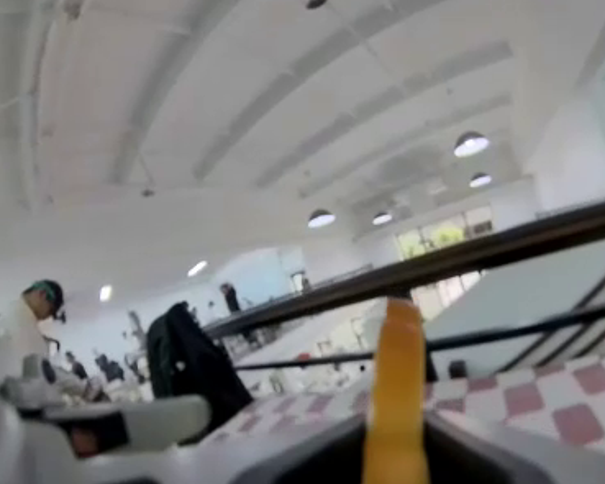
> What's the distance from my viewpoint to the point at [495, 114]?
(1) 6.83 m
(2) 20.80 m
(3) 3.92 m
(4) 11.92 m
3
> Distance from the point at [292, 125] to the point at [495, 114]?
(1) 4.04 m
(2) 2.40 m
1
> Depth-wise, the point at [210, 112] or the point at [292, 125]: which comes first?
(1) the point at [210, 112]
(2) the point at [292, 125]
1
